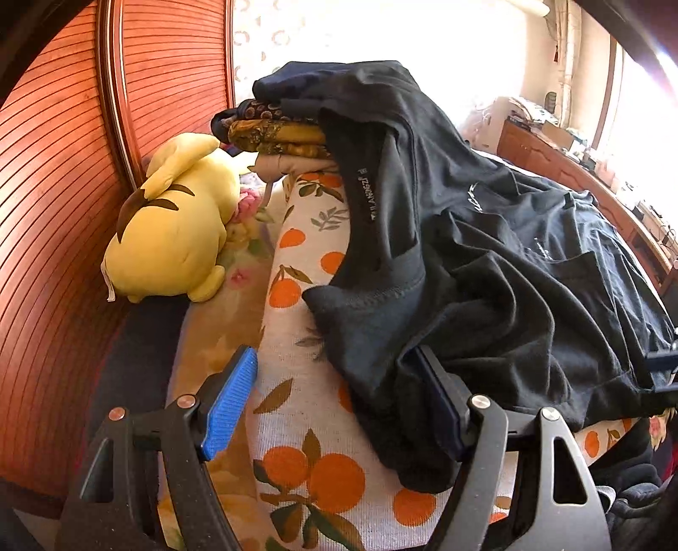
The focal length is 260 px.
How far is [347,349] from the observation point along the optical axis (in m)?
0.108

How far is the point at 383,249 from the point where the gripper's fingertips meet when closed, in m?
0.061

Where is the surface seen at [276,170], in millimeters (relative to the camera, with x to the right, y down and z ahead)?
(-56, -116, 245)

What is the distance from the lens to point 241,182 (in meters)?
0.589

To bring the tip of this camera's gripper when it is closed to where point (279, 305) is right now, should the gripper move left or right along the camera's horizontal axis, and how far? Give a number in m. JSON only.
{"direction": "left", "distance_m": 0.028}

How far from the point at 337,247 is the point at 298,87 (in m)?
0.176

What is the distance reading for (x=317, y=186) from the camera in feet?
0.735

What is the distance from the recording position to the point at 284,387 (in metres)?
0.110

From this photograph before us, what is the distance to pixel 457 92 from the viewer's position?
56.24 inches

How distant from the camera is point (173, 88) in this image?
1.523ft

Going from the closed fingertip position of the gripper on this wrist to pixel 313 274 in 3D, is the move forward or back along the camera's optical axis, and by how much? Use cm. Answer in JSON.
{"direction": "forward", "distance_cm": 2.5}

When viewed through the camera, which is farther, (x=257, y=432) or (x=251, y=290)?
(x=251, y=290)

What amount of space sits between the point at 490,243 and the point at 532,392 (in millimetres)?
106

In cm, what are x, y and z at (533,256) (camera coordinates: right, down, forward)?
(17.4, -2.4, 17.7)

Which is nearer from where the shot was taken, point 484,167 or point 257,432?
point 257,432

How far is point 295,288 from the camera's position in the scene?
0.147 meters

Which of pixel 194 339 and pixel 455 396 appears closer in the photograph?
pixel 455 396

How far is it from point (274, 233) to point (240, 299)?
16.3 cm

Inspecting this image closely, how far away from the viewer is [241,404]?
0.092m

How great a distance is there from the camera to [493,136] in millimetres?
1638

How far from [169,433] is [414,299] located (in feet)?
0.390

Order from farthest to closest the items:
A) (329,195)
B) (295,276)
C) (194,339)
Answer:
(194,339), (329,195), (295,276)

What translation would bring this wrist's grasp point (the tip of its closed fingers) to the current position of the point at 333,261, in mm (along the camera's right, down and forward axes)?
(1, -49, 33)

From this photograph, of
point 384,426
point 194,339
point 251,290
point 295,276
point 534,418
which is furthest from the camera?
point 251,290

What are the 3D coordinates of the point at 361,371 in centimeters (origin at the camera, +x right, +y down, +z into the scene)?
(1.2, 3.5, 10.4)

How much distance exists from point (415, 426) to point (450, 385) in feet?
0.070

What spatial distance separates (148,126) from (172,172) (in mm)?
259
